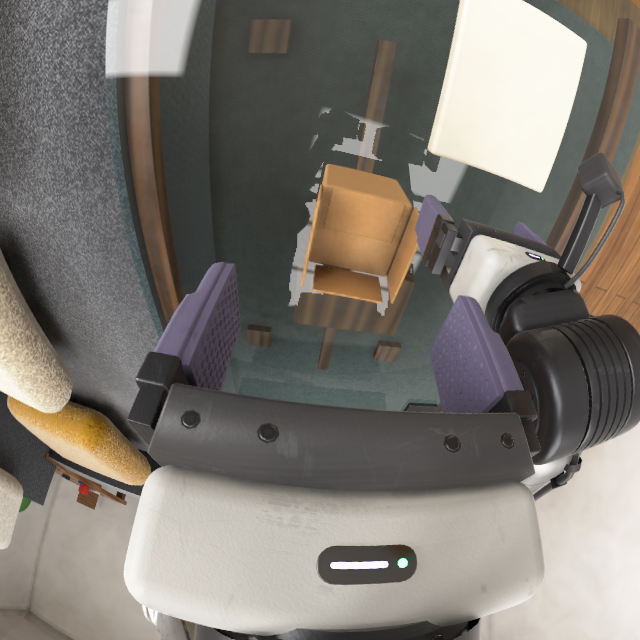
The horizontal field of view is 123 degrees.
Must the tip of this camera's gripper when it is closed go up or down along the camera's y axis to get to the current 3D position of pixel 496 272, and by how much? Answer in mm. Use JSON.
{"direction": "up", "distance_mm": 24}

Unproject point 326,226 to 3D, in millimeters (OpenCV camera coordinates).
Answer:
(7, -103, 315)

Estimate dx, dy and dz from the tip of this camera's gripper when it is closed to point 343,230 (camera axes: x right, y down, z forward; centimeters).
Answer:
(1.5, -9.5, 18.7)

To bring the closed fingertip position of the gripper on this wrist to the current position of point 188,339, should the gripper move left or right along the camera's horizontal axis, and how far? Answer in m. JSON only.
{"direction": "left", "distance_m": 0.051}

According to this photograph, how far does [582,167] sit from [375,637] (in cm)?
23.0

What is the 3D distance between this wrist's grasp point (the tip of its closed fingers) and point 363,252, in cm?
22.4

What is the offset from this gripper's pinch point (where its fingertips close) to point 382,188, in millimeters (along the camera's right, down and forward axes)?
(61, -148, 185)

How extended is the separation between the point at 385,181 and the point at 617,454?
2669 millimetres

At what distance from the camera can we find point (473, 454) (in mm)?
60

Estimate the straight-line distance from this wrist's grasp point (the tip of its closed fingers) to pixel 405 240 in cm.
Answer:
21.3

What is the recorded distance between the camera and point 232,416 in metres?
0.062

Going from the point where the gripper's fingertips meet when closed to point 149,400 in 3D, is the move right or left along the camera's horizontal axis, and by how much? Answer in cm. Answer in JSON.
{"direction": "left", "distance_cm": 5.6}

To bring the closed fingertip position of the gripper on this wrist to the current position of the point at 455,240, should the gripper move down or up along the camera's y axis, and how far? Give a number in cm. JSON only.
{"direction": "up", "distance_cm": 5.2}

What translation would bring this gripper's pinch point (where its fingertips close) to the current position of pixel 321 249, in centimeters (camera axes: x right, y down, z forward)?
(-0.9, -7.8, 20.8)

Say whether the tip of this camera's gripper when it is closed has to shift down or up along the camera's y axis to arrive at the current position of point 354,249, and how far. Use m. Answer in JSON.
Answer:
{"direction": "up", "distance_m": 0.078}

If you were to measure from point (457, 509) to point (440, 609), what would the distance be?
2.2 centimetres

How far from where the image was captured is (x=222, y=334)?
108 mm

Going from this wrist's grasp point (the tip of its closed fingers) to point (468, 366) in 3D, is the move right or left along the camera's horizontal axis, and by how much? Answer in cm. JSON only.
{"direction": "right", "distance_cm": 4.6}

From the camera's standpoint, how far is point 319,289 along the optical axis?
12.58 inches

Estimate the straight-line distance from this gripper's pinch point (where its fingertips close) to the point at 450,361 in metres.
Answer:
0.052
